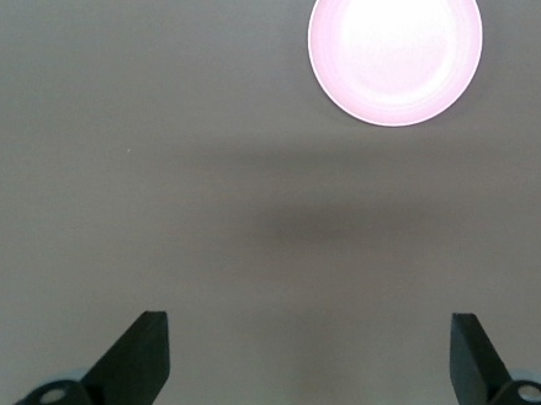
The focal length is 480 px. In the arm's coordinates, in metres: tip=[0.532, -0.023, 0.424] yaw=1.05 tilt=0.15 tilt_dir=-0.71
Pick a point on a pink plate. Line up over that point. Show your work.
Pink plate: at (396, 27)
Where the gripper would land: (342, 111)
Offset right in the image ≈ 0.065 m
Offset up in the image ≈ 0.098 m
Image right, in the arm's axes = (cos(yaw), sin(yaw)) = (cos(1.05), sin(1.05)) = (0.498, 0.867)
Image up, in the arm's axes = (-sin(yaw), cos(yaw)) = (-0.867, 0.498)
Move = offset right · image right + offset up · image up = 0.065 · (0.498, 0.867) + 0.098 · (-0.867, 0.498) = (-0.053, 0.105) m
New position = tip + move = (0.532, -0.023) + (-0.053, 0.105) = (0.479, 0.082) m
Length of the move = √((-0.053)² + 0.105²) = 0.118 m
Lined up already (within 0.02 m)? 0.118 ≥ 0.02, so no
